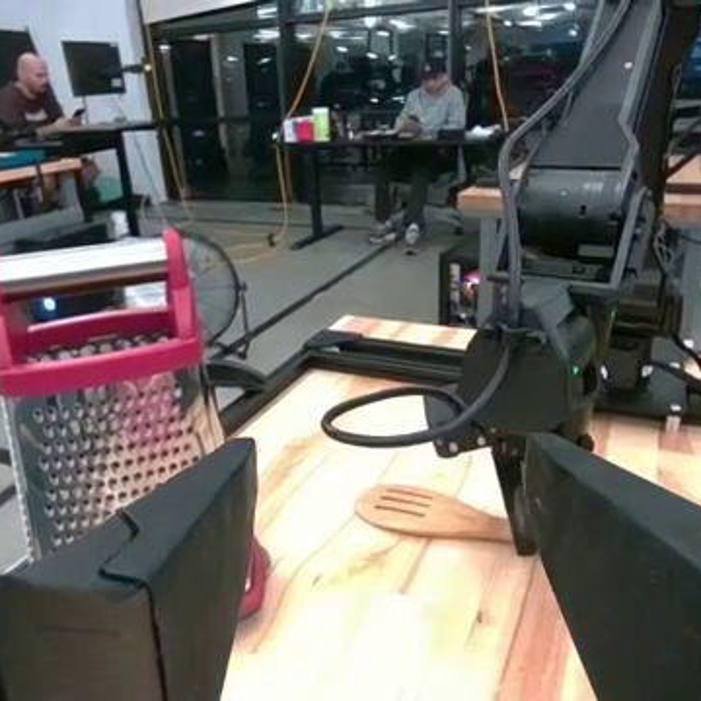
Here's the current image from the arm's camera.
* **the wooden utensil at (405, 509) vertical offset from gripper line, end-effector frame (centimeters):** down: 25
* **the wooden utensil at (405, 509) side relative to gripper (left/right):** right
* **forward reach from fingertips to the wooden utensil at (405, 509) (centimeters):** 37
